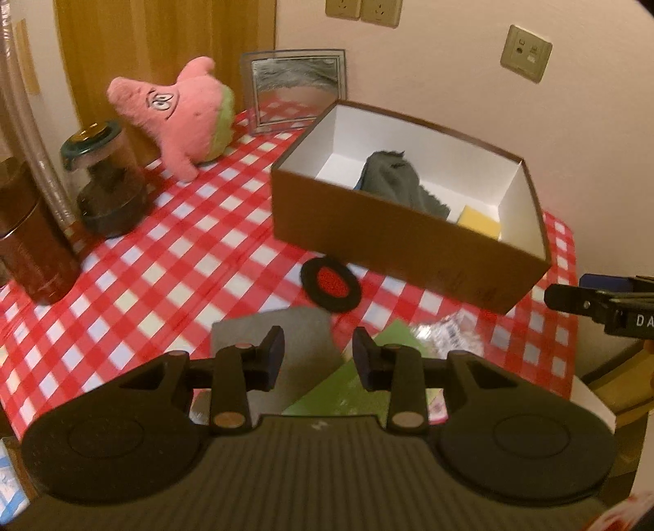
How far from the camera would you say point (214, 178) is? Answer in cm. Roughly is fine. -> Around 49 cm.
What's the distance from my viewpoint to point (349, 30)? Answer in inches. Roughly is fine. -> The depth is 20 in.
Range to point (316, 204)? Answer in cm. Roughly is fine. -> Maybe 34 cm.
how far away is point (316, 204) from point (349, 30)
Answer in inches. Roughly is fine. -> About 18 in.
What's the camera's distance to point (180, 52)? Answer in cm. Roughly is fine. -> Looks like 43 cm.
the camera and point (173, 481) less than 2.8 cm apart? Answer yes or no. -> No
